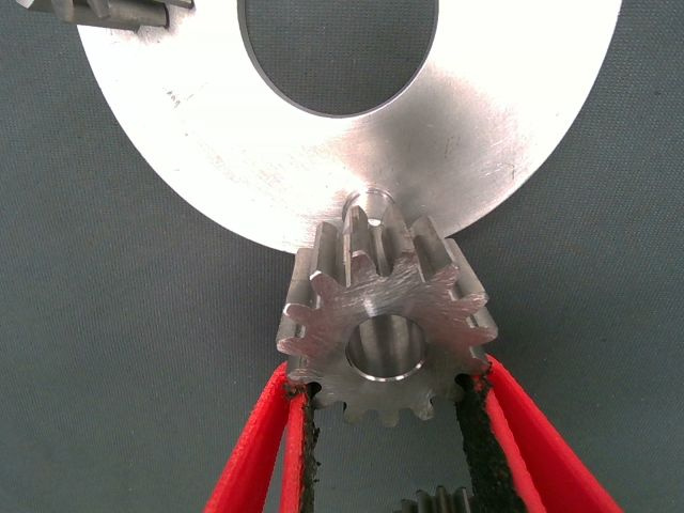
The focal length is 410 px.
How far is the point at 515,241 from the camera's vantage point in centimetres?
13.2

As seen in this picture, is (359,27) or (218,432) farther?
(218,432)

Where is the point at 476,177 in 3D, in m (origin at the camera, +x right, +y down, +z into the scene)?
(0.036, -0.021, 0.117)

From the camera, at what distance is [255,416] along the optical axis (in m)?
0.071

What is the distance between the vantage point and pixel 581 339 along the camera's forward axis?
148mm

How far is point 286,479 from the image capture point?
0.211 ft

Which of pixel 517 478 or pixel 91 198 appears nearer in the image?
pixel 517 478

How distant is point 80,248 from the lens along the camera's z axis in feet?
0.464

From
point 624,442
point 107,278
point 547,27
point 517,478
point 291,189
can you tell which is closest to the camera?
point 517,478

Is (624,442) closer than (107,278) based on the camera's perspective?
No

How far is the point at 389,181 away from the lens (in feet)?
0.389

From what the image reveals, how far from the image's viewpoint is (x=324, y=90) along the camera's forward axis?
4.49 inches

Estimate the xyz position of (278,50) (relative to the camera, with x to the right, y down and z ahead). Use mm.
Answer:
(-19, -54, 110)

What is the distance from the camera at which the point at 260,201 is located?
0.123m

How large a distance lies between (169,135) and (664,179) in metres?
0.145

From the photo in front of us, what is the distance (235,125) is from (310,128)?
21 millimetres

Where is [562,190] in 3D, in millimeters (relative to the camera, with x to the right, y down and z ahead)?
(65, -18, 124)

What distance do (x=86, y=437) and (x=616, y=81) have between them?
241mm

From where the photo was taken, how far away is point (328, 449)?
0.584 ft

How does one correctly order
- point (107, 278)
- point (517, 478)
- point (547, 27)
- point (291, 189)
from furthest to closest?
1. point (107, 278)
2. point (291, 189)
3. point (547, 27)
4. point (517, 478)

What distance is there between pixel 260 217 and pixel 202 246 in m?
0.027

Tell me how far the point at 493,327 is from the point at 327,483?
0.498 feet
